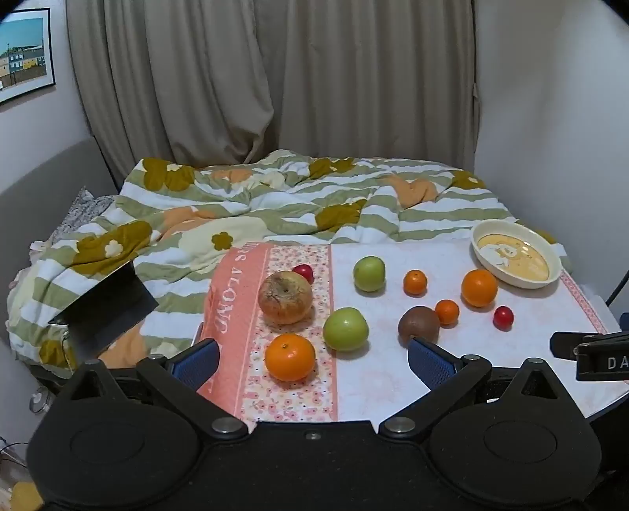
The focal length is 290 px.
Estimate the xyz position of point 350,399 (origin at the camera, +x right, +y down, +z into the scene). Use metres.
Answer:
(0.040, 0.142, 0.311)

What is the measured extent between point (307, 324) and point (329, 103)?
135.6cm

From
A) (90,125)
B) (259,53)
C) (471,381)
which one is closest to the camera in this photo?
(471,381)

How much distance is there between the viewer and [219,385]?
0.328 metres

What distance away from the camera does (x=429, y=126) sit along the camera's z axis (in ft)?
4.724

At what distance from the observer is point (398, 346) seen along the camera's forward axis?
14.32 inches

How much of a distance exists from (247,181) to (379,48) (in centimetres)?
94.9

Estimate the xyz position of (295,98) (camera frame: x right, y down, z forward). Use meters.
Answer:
(-0.099, -0.889, 1.302)

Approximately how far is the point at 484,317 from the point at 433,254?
0.527 feet

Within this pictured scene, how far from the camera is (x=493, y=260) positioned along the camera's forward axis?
1.557 feet

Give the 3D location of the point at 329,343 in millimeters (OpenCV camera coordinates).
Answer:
(18, 84, 347)

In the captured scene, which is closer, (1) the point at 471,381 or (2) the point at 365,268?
(1) the point at 471,381

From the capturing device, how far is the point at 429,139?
1493 mm

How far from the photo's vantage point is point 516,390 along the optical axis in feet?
0.218

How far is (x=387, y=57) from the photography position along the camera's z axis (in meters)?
1.167

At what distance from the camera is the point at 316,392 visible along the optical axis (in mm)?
321

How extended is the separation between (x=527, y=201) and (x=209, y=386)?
4.368 feet

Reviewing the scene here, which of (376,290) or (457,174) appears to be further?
(457,174)

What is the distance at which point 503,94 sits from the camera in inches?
38.31

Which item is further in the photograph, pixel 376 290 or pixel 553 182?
pixel 553 182

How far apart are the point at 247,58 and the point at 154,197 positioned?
772mm

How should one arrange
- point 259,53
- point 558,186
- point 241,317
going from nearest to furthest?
1. point 241,317
2. point 558,186
3. point 259,53

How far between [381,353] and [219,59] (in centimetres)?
142.2
